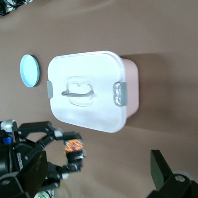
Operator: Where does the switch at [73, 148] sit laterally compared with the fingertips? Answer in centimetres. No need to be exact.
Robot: left 6 centimeters
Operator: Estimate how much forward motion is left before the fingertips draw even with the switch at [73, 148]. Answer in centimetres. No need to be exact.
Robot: 18 centimeters
